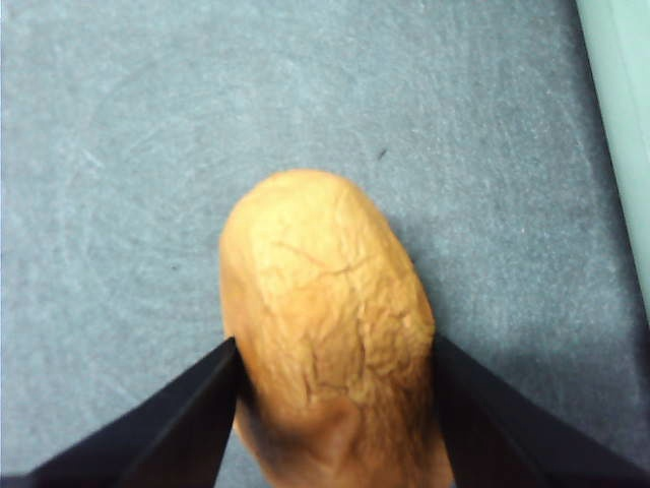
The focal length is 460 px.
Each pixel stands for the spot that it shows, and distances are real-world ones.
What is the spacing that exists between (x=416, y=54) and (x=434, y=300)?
9.0 cm

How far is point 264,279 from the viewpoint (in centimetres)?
10.1

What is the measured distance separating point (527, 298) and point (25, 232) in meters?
0.17

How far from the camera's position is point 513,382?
0.503 ft

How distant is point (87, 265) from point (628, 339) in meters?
0.18

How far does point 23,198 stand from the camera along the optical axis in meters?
0.16

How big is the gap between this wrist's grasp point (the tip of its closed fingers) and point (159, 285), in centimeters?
6.8

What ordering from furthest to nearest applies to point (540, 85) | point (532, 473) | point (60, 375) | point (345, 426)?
point (540, 85) > point (60, 375) > point (345, 426) > point (532, 473)

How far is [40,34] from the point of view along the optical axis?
165 mm

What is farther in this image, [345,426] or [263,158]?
[263,158]

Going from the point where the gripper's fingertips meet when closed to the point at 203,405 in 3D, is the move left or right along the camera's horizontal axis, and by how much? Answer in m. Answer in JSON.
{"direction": "left", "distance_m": 0.027}

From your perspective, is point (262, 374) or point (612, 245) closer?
point (262, 374)

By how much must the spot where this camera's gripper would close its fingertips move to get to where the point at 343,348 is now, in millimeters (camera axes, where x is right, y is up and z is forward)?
(1, 7, -25)

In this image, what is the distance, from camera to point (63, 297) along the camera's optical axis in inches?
5.97

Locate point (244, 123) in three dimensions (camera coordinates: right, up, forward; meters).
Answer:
(-0.032, 0.042, 0.163)

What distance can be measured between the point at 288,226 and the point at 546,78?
0.12m

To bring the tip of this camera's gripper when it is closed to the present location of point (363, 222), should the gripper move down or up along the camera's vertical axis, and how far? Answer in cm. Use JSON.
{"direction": "up", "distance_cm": 3.5}

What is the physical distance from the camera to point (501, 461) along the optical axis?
7.9cm

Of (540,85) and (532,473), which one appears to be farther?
(540,85)

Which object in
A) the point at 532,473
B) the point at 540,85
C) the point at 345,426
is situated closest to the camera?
the point at 532,473

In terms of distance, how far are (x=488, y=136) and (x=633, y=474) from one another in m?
0.12

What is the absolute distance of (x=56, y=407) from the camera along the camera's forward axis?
146 mm

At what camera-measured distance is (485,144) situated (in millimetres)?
165

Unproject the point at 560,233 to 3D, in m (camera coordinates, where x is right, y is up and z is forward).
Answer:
(0.080, 0.003, 0.161)

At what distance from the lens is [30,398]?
146mm

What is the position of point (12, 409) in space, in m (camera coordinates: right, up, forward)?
(-0.102, -0.053, 0.146)
